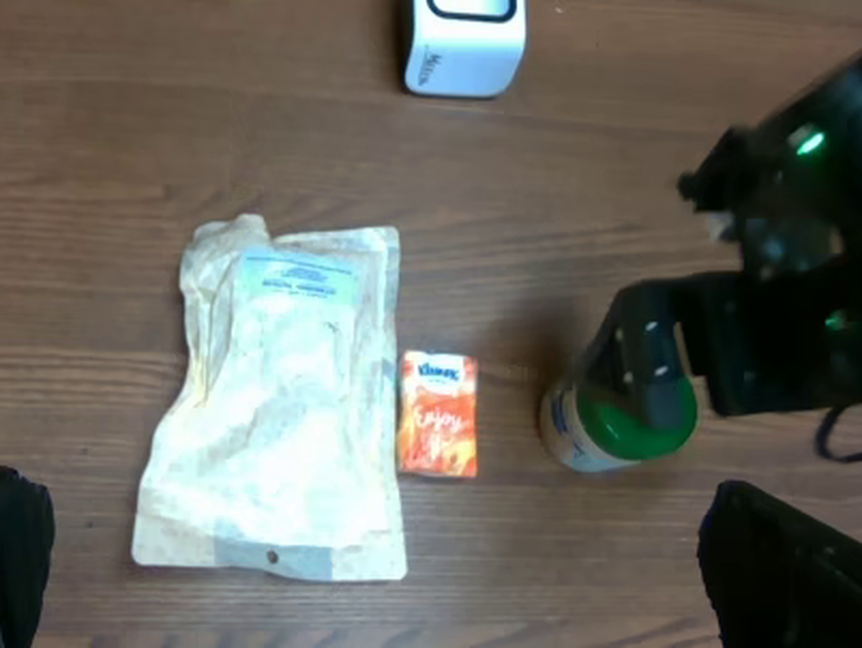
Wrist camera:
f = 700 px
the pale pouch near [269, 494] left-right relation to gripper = Left
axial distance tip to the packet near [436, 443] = 26.7 centimetres
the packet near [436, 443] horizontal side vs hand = Right
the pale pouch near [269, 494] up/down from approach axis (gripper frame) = 22.5 centimetres down
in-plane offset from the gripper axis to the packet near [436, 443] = 4.1 centimetres right and 21.6 centimetres down
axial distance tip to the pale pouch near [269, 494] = 23.2 centimetres
